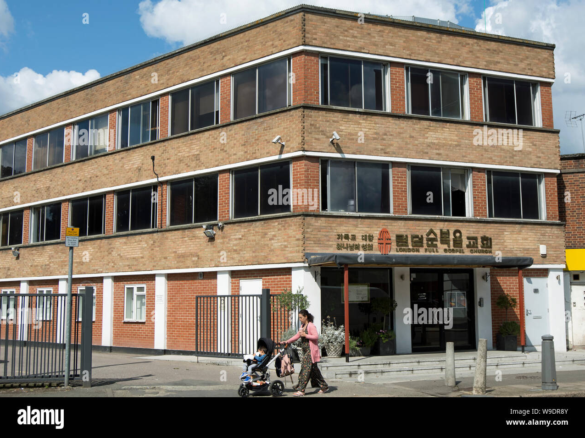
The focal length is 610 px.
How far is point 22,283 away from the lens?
91.9ft

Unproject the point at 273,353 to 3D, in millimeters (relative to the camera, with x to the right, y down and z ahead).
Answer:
(-425, 3045, 13899)

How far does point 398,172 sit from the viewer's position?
786 inches

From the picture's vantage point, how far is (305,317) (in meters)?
13.2

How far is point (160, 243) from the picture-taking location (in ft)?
73.6

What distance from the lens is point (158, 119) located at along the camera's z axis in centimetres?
2317

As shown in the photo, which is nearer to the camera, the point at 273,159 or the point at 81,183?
the point at 273,159

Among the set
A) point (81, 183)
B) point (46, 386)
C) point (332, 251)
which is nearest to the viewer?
point (46, 386)

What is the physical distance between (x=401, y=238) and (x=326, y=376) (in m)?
5.85

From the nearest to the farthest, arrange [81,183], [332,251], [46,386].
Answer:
[46,386] → [332,251] → [81,183]

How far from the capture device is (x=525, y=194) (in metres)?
21.9

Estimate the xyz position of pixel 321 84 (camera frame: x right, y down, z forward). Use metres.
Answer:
(0.91, -4.23, 19.31)

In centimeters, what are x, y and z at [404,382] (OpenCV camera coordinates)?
(278, 405, 1523)

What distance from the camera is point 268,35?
65.8 ft

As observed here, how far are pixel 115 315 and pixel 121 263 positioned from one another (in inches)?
81.1

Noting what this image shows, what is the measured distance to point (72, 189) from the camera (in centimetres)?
2618

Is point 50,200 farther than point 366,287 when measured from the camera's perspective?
Yes

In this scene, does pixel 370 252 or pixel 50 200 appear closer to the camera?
pixel 370 252

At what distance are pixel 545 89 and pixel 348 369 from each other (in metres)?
13.4

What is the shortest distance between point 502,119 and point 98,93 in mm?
16104

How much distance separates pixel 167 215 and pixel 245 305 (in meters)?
5.98

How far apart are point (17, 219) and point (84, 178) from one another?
5.79 metres

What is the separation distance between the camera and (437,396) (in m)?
12.6
